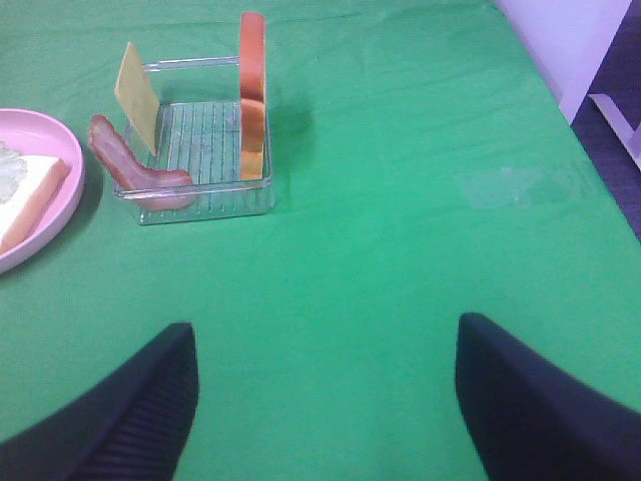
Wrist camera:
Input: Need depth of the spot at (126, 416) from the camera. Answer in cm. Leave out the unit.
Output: 8.0
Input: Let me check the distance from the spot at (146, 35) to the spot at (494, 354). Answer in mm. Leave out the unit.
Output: 653
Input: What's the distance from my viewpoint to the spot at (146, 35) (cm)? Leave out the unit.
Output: 64.0
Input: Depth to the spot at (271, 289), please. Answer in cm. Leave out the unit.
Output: 40.9
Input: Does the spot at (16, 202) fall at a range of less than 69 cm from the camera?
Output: yes
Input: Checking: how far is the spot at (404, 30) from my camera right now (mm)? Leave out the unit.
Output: 646
